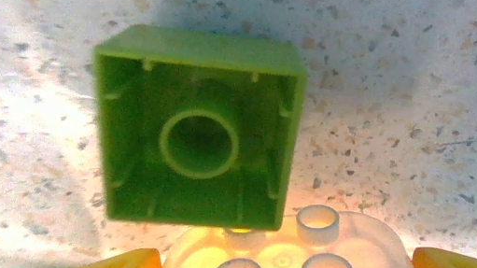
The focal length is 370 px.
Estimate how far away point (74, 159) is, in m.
0.086
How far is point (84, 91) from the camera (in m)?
0.079
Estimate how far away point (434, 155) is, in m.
0.091
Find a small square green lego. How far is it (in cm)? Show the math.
Position in the image: (201, 108)
Endpoints: (99, 120), (296, 134)
Span in pixels = sqrt((296 - 99)**2 + (134 - 120)**2) = 197 px
Physical span ~ 3.2 cm
Distance from the camera = focal length * physical span / span in pixels = 370 * 3.2 / 197 = 6.0 cm
